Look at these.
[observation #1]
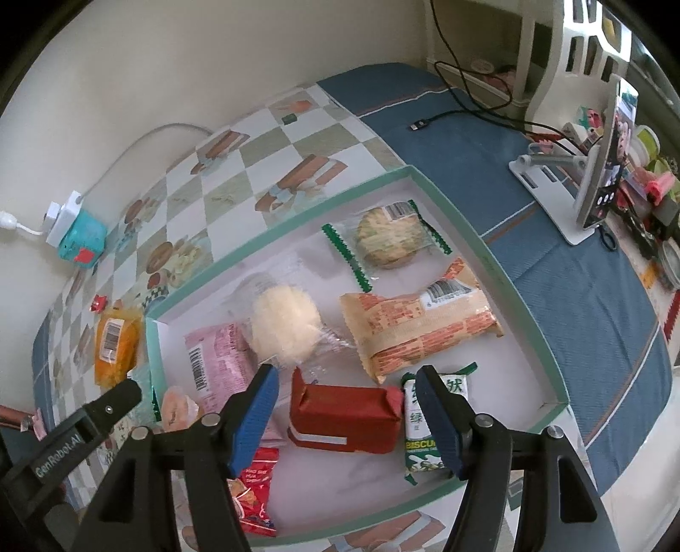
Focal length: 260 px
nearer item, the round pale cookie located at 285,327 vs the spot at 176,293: round pale cookie located at 285,327
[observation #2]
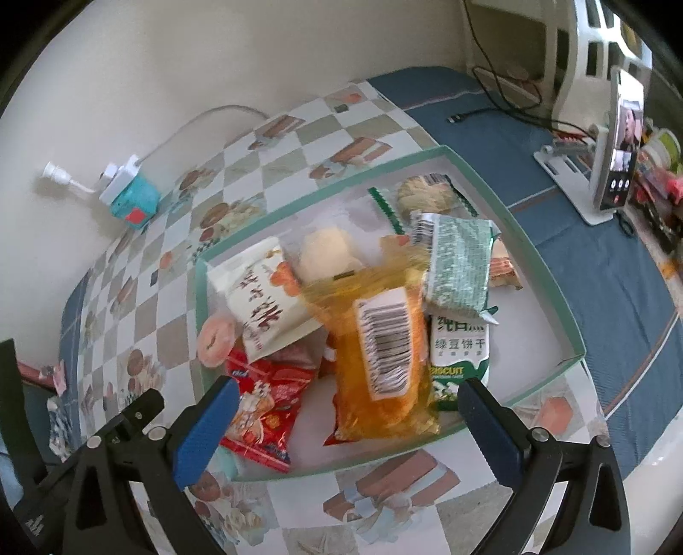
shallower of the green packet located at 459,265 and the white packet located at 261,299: green packet
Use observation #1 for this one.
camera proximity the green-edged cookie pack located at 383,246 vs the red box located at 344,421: red box
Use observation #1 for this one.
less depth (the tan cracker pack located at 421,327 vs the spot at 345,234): tan cracker pack located at 421,327
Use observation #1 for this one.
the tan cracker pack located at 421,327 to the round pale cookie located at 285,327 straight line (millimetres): 83
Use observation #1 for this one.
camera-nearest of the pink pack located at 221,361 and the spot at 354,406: spot at 354,406
